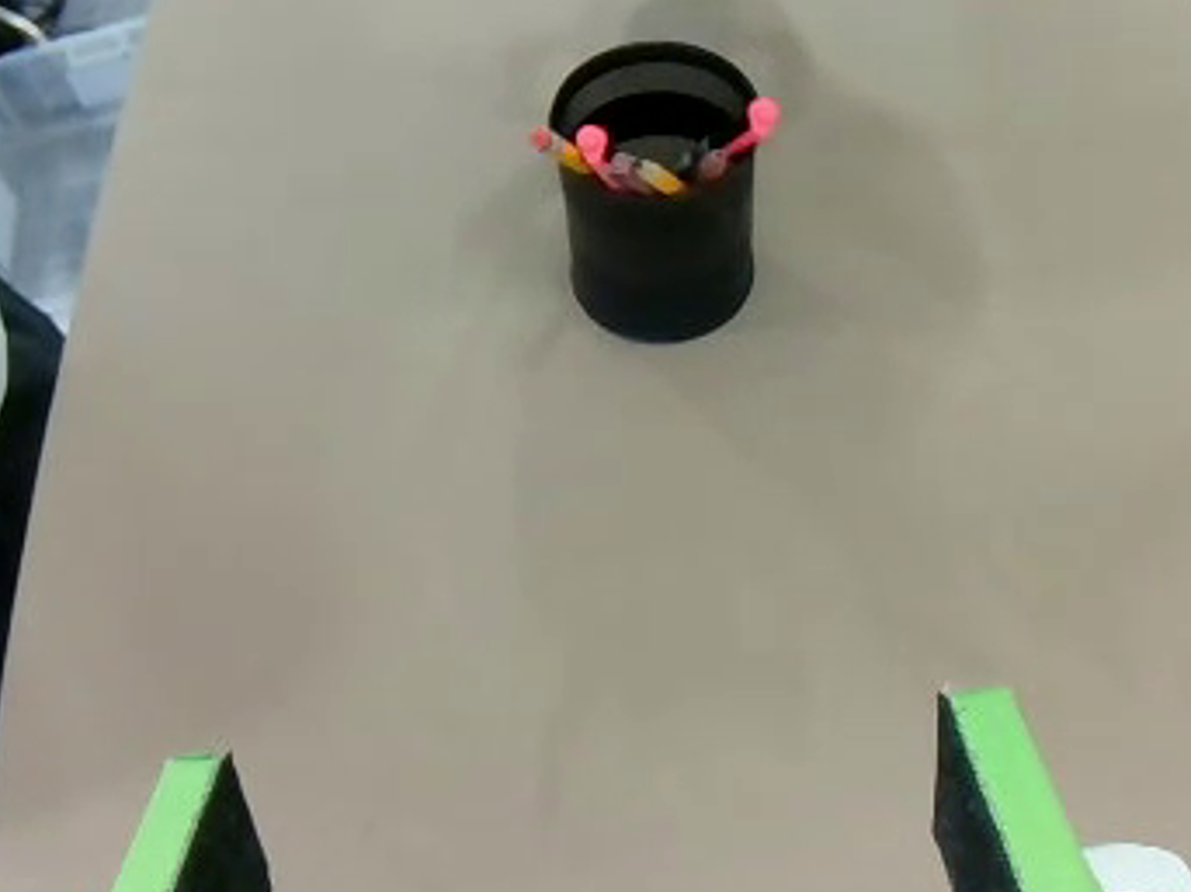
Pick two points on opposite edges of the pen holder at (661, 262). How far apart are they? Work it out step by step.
Actual size ≈ 12.5 cm
Edge pixels: (652, 43), (652, 341)
Apparent size = 341 − 43 = 298 px
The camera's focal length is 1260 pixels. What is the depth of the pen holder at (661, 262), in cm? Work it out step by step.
Depth = focal length × actual size ÷ apparent size = 1260 × 12.5 ÷ 298 = 52.9 cm
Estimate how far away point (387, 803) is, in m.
0.452
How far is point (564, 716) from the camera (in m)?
0.463
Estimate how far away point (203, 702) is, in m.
0.477
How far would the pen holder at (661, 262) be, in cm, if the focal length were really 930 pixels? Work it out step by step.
Depth = focal length × actual size ÷ apparent size = 930 × 12.5 ÷ 298 = 39.0 cm
